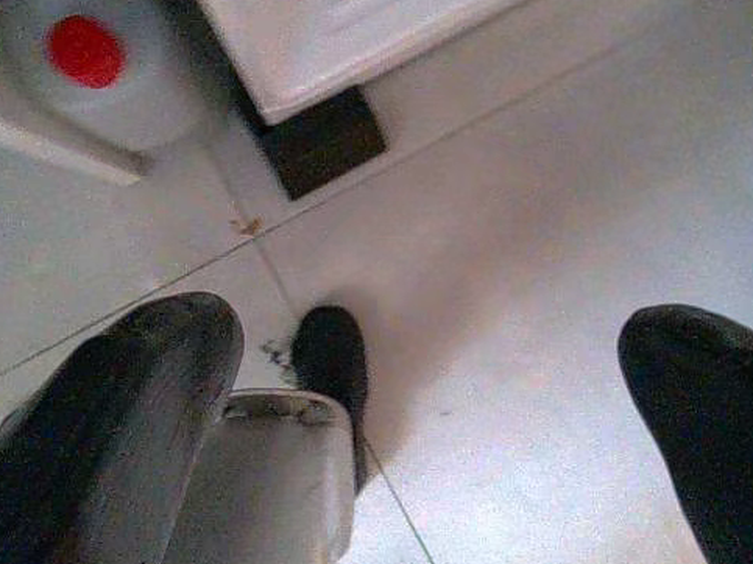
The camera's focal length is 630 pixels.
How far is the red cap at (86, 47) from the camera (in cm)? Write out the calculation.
Real size: about 3.9 cm
Edges: (70, 81), (99, 23)
Apparent size = sqrt((99 - 70)^2 + (81 - 23)^2) = 65 px
Distance = focal length * real size / apparent size = 630 * 3.9 / 65 = 37.8 cm
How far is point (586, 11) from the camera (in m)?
0.633
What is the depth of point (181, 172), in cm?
62.0
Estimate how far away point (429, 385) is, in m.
0.642
